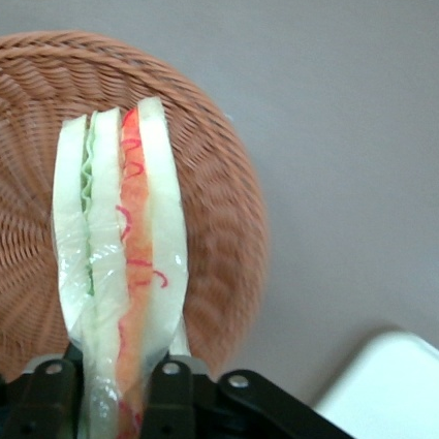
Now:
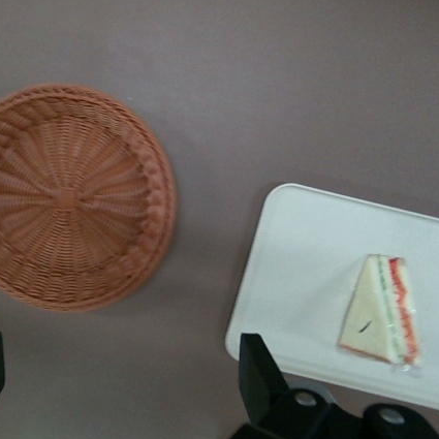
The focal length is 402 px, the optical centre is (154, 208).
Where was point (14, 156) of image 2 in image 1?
[4, 135]
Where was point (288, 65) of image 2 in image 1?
out of view
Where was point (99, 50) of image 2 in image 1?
[211, 19]
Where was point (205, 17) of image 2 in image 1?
[398, 35]
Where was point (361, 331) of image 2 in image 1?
out of view
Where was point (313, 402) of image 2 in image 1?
on the gripper
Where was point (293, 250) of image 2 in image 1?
[375, 428]
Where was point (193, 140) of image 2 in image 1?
[299, 219]
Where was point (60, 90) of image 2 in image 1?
[133, 60]
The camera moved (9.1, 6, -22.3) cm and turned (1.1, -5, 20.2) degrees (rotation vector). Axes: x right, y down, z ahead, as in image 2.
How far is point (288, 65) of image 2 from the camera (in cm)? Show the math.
In image 1: out of view, so can't triangulate
Estimated depth ≈ 51.8 cm
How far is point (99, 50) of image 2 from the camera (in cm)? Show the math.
In image 1: (211, 19)
Lens distortion: small
Corrected for the turn = (211, 19) rotated by (-1.1, 5, -20.2) degrees = (178, 12)
Shift in x = 178 - 99 = 79 px
Pixels from centre = 178 - 154 = 24 px
Depth = (focal length × move right - pixels from centre × move ahead) / shift = (402 × 9.1 - 24 × (-22.3)) / 79 = (3658.2 - (-535.2)) / 79 = 4193.4 / 79 = 53.1 cm
